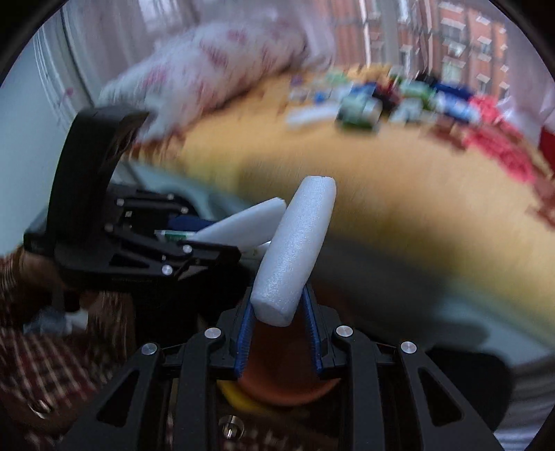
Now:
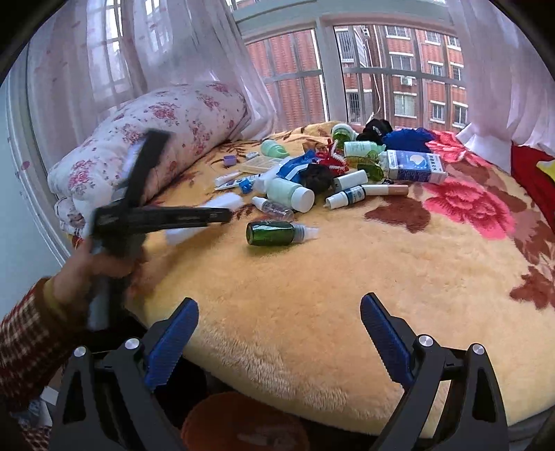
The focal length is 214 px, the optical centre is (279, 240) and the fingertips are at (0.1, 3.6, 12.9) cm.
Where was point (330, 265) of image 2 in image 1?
[399, 152]
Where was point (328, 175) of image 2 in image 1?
[391, 100]
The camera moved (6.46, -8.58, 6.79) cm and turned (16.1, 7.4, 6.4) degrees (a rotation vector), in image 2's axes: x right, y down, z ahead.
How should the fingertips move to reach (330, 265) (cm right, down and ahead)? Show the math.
Same point in image 1: (399, 152)
Lens distortion: too large to triangulate
Estimated depth ≈ 20.6 cm
Right of the camera ≈ 5.1 cm
Down from the camera ≈ 2.4 cm
Offset = (right, down, depth) − fingertips = (5.1, 2.4, 20.6) − (0.1, 3.6, 12.9) = (5.0, -1.2, 7.7) cm
Between the fingers? no
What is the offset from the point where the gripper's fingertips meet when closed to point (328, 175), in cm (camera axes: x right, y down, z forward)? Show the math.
Same point in image 1: (391, 100)
Lens distortion: too large to triangulate
Estimated depth ≈ 32.3 cm
Right of the camera ≈ 7.9 cm
Down from the camera ≈ -10.4 cm
Offset = (right, down, depth) − fingertips = (7.9, -10.4, 32.3) − (0.1, 3.6, 12.9) = (7.8, -14.0, 19.4) cm
Between the fingers? no
